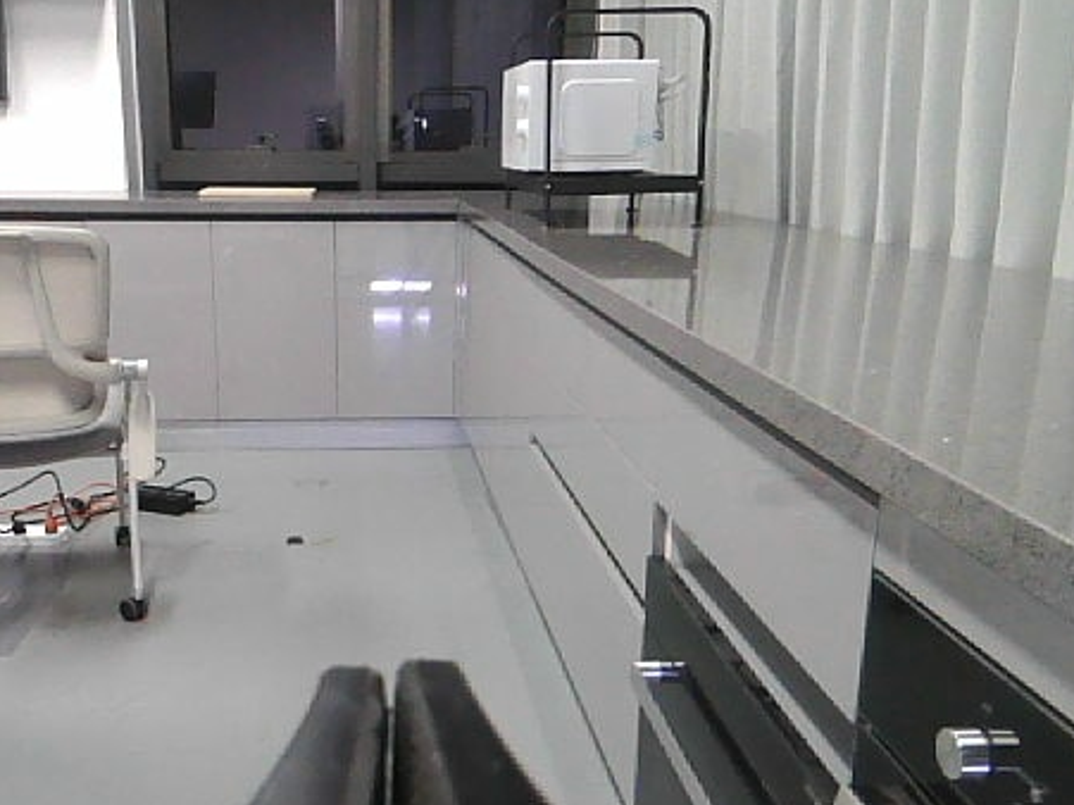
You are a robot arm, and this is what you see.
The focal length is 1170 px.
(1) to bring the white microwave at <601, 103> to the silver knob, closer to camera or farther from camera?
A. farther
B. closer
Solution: B
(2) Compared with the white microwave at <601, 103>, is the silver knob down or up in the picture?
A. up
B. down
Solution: B
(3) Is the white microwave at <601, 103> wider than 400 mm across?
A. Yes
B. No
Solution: B
